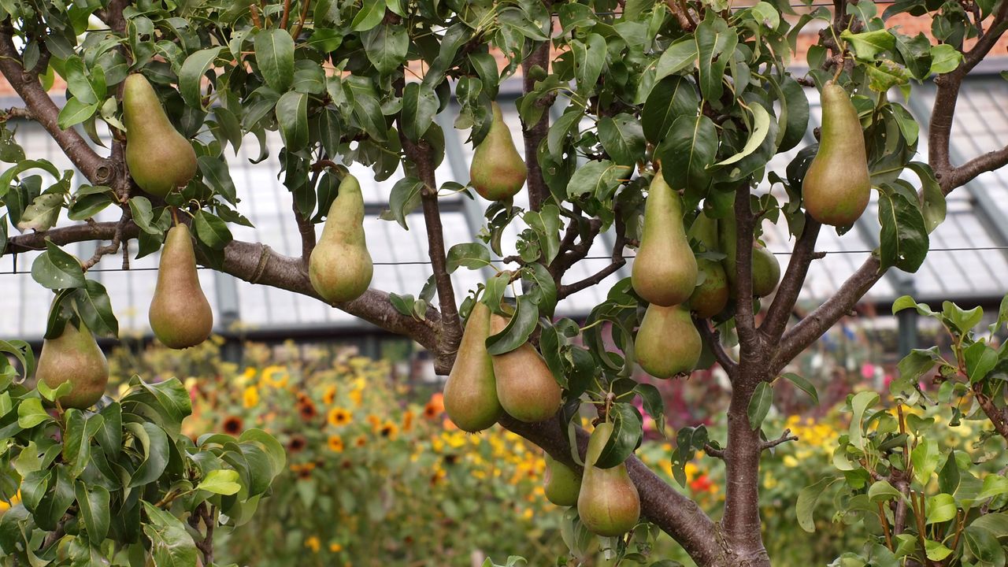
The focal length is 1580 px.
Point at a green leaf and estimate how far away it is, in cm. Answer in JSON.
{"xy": [901, 232], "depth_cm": 136.4}
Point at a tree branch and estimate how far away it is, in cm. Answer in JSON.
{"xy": [259, 272], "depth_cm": 146.5}
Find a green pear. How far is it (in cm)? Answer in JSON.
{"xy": [838, 164], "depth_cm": 129.0}
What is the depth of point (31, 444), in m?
1.290
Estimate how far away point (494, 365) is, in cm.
134.8
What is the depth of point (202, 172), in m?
1.400
